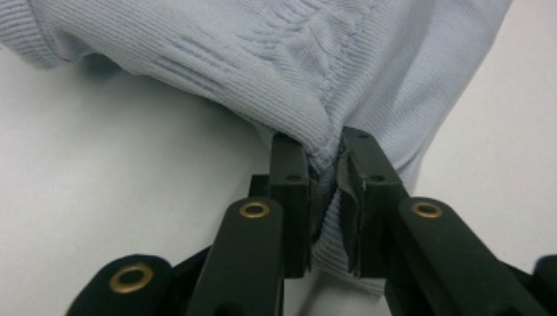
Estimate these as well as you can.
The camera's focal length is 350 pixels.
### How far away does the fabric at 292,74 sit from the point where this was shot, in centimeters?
~10.5cm

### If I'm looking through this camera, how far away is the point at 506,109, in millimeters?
~131mm

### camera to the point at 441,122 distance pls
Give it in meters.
~0.120m

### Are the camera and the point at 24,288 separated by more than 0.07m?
yes

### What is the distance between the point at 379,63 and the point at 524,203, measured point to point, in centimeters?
~6.8cm

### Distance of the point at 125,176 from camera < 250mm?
yes

